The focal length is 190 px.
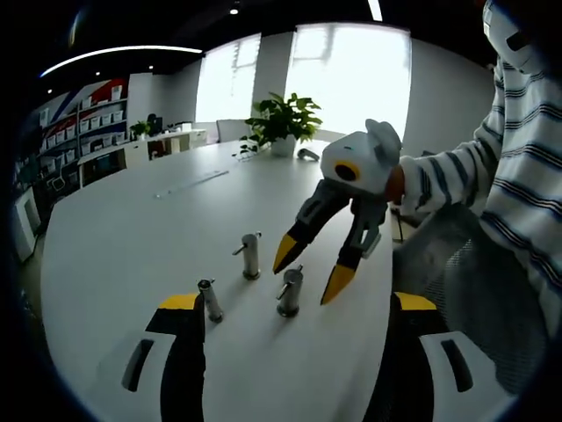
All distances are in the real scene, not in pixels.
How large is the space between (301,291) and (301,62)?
308.4 centimetres

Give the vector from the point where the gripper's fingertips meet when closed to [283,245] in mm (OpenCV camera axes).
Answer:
(-17, -23, 104)

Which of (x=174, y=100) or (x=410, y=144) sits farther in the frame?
(x=174, y=100)

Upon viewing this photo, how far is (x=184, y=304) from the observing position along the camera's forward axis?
0.08 meters

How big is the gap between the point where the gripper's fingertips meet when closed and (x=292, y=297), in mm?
67

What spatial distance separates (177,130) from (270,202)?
373.2cm

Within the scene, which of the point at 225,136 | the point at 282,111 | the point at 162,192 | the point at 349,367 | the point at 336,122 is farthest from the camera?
the point at 336,122

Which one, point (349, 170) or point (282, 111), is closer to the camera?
point (349, 170)

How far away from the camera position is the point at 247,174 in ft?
2.12

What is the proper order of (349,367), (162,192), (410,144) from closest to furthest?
(349,367), (162,192), (410,144)

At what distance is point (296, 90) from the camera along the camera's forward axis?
2.38 meters

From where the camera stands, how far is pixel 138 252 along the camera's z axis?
23.8 cm

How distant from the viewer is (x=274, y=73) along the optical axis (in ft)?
7.64

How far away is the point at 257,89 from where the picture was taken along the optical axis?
2557 millimetres

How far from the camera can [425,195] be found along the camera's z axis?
0.22 meters

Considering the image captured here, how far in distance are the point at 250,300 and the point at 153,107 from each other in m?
5.77

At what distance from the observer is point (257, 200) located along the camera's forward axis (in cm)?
46.5

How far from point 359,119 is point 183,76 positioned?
446.3 cm

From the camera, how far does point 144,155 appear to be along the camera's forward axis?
6.428ft

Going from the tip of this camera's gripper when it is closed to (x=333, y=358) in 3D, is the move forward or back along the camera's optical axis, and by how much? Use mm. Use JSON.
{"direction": "forward", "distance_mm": 38}

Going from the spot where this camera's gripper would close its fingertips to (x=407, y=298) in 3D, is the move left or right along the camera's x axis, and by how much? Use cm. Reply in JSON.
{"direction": "right", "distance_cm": 6.5}

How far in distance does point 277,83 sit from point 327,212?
300.1 cm

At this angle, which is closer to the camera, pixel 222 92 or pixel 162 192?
pixel 162 192

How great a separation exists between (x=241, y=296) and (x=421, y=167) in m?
0.31

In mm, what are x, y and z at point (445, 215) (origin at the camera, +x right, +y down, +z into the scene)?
(258, 1, 243)

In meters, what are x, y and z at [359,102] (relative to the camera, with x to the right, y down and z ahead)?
(0.882, -1.531, 2.090)

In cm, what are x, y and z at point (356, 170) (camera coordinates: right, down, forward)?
(5.9, -4.3, 16.9)
